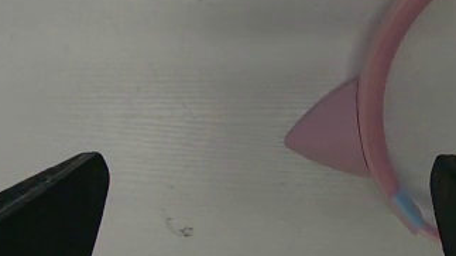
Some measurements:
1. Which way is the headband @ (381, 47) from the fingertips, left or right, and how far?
Right 0.05 meters.
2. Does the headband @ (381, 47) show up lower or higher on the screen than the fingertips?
Higher.
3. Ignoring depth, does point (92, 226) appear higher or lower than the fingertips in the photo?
Lower.
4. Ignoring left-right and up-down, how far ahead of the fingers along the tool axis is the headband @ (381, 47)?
0.12 meters.
